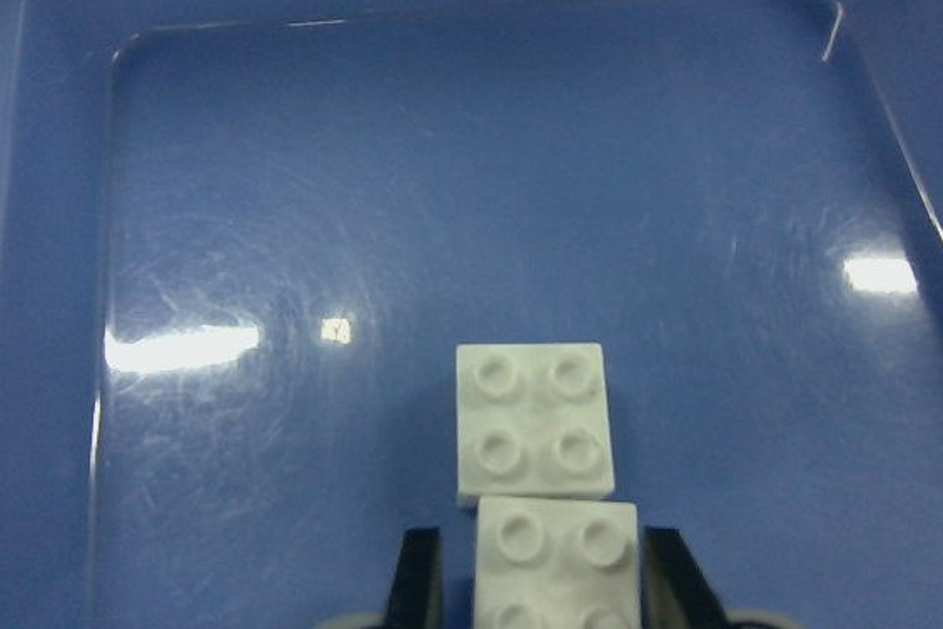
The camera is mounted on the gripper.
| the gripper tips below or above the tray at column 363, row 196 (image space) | Below. |
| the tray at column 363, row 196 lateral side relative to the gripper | Left. |
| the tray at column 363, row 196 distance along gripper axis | 2.2 in. |
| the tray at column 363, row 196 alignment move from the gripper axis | Left by 1.7 in and up by 3.1 in. |
